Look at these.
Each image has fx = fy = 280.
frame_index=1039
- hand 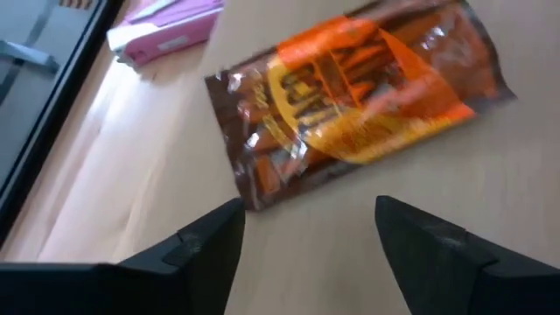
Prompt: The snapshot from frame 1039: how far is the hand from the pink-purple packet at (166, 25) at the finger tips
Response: Looks like 314 mm.

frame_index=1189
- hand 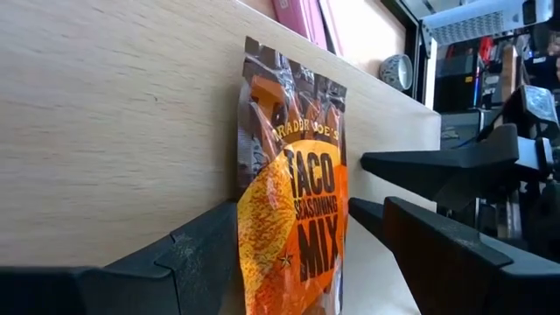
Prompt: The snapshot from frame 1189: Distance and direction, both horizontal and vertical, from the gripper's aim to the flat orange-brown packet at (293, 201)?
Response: Just 5 mm left and 0 mm up.

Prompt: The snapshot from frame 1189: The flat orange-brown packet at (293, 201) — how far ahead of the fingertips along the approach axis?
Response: 6 mm forward.

